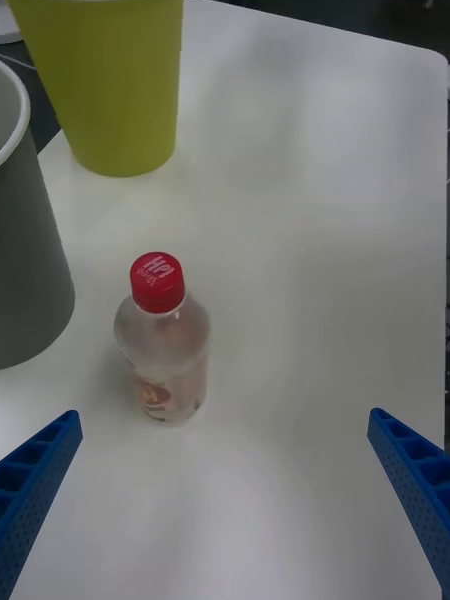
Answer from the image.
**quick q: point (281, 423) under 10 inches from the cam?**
no

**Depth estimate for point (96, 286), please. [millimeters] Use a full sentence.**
The range from the camera to point (96, 286) is 467 millimeters.

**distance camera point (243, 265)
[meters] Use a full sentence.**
The estimated depth of point (243, 265) from the camera is 0.496 meters.

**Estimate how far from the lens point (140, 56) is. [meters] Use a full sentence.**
Measured from the camera, point (140, 56) is 0.433 meters away.

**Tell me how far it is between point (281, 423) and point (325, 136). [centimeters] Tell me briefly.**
Straight-line distance, point (281, 423) to point (325, 136): 48.7 centimeters.

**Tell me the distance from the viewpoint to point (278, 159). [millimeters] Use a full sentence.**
The distance from the camera to point (278, 159) is 613 millimeters.

